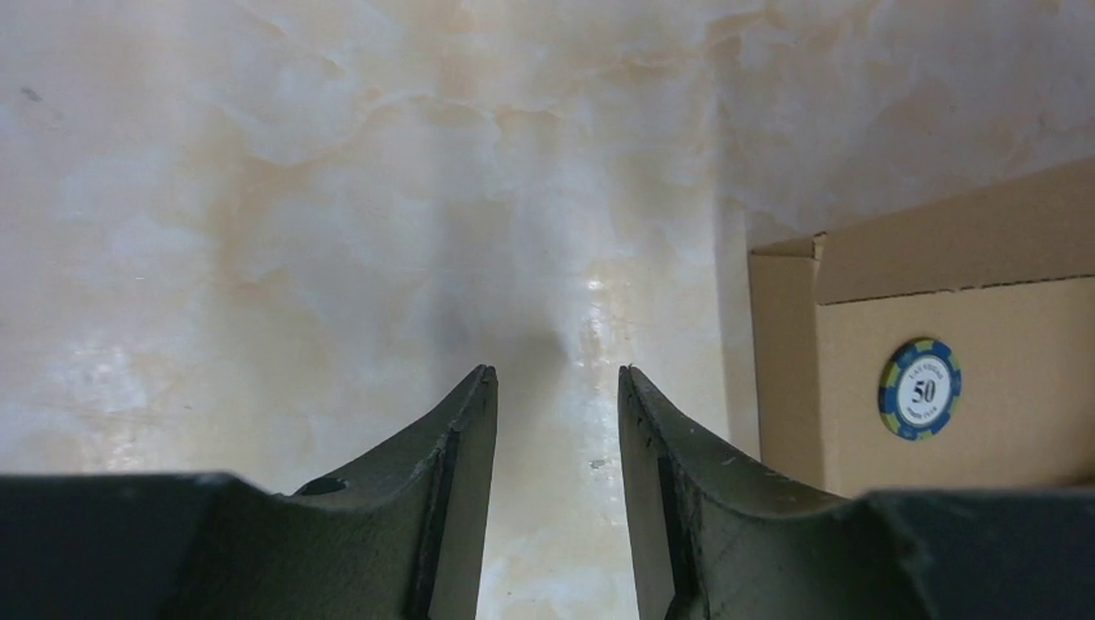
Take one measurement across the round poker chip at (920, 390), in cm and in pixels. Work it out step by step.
Actual size ≈ 4.0 cm
Edges: (920, 339), (920, 439)
Size in the image = 439 − 339 = 100 px
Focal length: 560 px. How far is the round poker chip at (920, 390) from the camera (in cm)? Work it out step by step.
Depth = focal length × actual size / size in the image = 560 × 4.0 / 100 = 22.4 cm
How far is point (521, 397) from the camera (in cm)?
16.7
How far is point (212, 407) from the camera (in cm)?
14.2
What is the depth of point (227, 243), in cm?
13.9
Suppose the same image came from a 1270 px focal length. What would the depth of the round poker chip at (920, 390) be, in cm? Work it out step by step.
Depth = focal length × actual size / size in the image = 1270 × 4.0 / 100 = 50.8 cm
